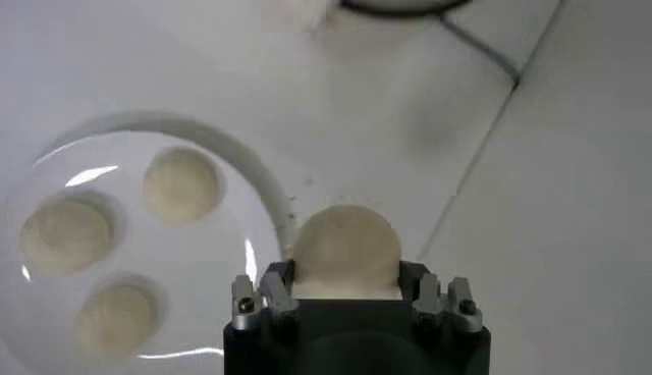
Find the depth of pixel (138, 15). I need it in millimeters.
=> I'd say 393 mm.
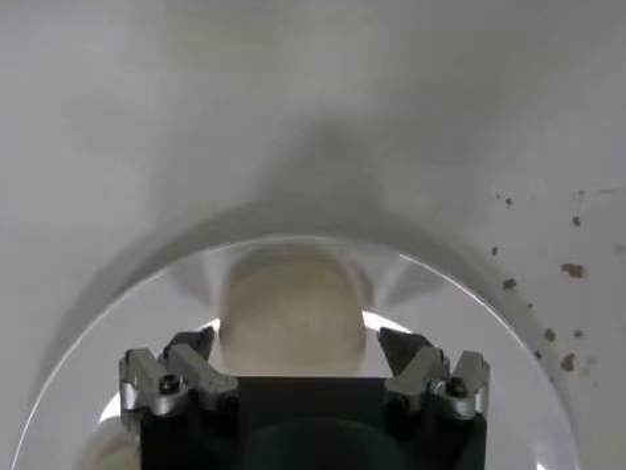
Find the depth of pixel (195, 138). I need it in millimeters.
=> I'd say 247 mm.
